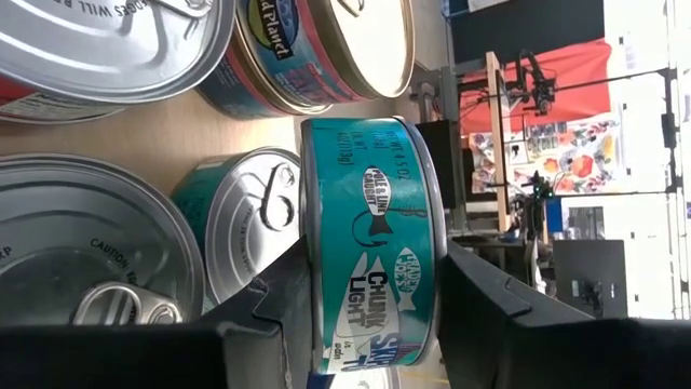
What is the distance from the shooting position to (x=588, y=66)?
12.380 ft

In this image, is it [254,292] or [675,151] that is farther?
[675,151]

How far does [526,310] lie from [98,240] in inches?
4.25

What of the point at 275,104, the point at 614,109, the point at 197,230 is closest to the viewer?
the point at 197,230

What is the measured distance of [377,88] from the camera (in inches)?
5.60

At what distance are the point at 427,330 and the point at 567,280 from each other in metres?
3.015

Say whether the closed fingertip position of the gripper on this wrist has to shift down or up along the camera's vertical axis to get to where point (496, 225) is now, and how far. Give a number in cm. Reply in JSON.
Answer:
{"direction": "down", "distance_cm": 23.8}

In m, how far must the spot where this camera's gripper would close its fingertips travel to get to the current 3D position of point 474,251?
3.128

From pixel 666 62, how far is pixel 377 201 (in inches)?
188.90

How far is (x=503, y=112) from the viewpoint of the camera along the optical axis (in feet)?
8.336

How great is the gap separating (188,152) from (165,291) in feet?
0.226

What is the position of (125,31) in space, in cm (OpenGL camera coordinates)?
(-4.9, 3.6, -7.8)

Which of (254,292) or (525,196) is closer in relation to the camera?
(254,292)

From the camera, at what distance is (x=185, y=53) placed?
9.1 cm

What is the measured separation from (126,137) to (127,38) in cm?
6.8

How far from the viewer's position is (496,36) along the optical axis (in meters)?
4.357

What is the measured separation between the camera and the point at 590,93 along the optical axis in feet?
12.272

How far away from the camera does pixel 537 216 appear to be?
283.9 centimetres

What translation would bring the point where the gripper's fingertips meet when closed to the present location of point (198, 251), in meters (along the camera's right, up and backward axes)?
(-0.062, -0.003, -0.016)

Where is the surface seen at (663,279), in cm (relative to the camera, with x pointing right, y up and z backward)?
(339.0, -92.4, -368.4)

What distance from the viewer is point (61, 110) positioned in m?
0.079

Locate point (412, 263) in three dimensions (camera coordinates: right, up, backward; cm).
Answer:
(1.7, -1.8, -8.7)

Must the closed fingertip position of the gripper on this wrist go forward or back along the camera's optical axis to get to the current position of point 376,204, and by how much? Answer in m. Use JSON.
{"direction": "back", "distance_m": 0.021}

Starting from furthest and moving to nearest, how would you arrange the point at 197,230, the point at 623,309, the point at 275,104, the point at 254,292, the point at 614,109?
the point at 614,109, the point at 623,309, the point at 275,104, the point at 197,230, the point at 254,292

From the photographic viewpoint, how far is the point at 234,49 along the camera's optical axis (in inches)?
5.48

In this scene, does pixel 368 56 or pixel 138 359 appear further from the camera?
pixel 368 56

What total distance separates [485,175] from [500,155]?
0.649 m
